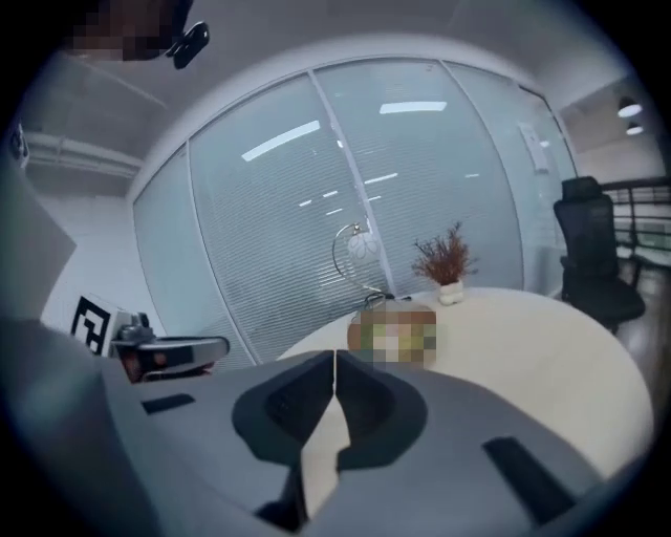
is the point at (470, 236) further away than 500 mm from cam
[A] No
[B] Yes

B

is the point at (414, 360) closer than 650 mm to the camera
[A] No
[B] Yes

B

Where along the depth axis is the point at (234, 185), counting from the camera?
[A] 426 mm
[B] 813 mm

B

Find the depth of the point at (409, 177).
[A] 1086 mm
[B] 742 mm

B

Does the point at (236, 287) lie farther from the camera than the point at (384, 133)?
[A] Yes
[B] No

A

